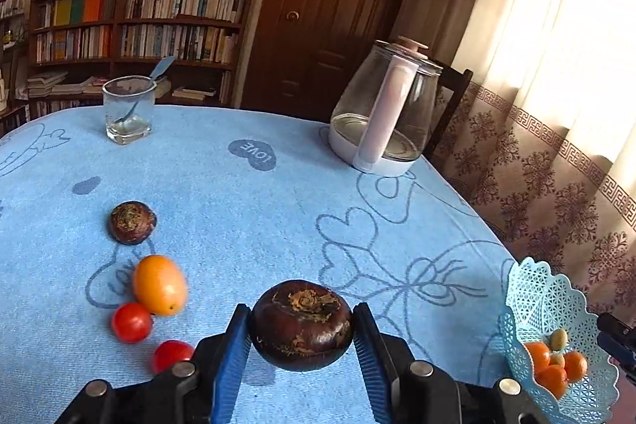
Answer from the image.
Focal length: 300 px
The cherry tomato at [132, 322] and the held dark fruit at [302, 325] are 12.3cm apart.
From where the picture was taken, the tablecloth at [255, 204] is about 30.4cm away.
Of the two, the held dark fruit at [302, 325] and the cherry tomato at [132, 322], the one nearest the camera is the held dark fruit.
